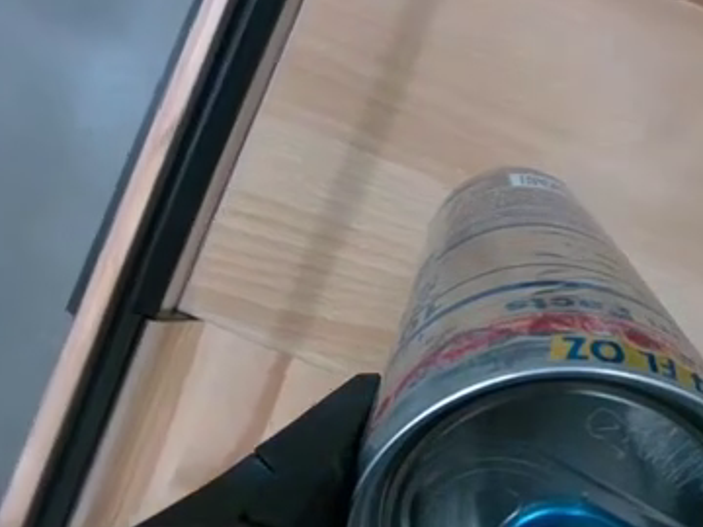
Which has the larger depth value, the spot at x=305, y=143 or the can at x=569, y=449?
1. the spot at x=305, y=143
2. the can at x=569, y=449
1
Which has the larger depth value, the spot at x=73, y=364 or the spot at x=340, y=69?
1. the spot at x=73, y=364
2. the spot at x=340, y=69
1
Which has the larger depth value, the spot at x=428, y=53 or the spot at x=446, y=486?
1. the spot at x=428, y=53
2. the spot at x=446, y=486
1
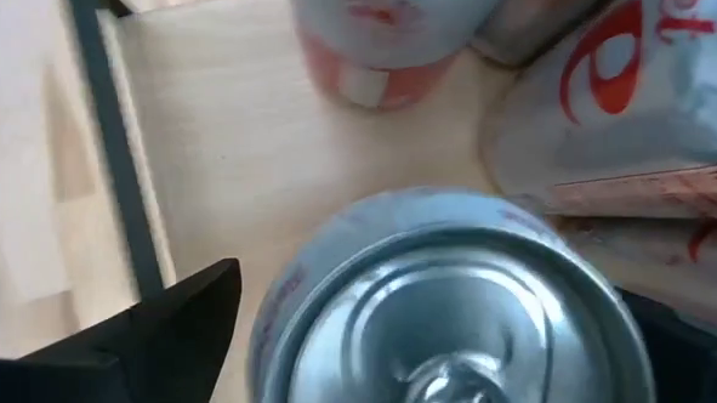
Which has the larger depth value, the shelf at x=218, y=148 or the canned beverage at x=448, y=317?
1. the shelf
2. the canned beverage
1
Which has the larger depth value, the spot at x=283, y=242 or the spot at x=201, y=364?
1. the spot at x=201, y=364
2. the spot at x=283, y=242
2
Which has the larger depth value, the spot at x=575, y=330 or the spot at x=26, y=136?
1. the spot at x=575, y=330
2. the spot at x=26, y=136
2
